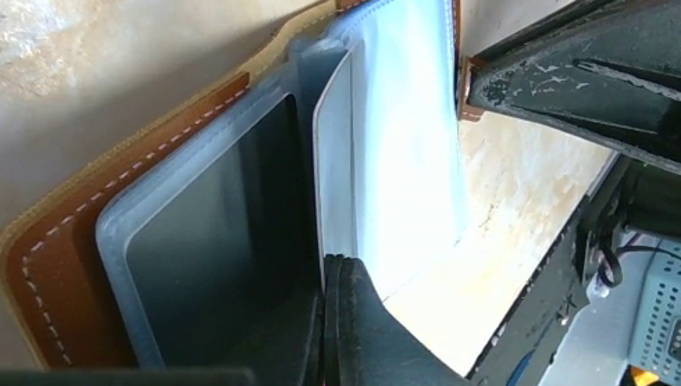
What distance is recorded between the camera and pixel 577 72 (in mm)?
198

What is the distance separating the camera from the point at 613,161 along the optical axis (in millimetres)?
468

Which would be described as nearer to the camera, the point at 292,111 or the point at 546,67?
the point at 292,111

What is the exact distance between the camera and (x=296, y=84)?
0.138m

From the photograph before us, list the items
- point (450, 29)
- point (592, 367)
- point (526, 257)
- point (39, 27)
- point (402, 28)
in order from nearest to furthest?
point (39, 27)
point (402, 28)
point (450, 29)
point (526, 257)
point (592, 367)

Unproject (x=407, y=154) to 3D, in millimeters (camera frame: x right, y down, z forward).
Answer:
(21, -12, 191)

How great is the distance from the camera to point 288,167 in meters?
0.144

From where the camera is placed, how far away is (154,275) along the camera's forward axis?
115 mm

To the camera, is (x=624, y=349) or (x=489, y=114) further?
(x=624, y=349)

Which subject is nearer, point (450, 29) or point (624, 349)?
point (450, 29)

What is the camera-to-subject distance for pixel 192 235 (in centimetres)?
12.2

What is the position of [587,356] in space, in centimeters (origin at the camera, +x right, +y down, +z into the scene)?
(25.1, 16.7, 61.2)

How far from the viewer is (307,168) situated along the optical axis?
14.8 centimetres

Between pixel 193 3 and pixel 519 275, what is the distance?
282 millimetres

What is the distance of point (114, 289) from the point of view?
10.9 cm

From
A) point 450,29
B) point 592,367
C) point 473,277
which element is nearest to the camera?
point 450,29

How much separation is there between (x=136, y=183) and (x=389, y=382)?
0.059 meters

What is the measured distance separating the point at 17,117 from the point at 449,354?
0.240 m

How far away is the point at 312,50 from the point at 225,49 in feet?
0.074

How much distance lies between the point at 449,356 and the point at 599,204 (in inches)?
8.38

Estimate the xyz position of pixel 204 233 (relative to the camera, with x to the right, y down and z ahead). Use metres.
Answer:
(-0.028, 0.009, 0.125)

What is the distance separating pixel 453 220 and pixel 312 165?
0.102 meters

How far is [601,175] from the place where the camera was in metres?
0.447
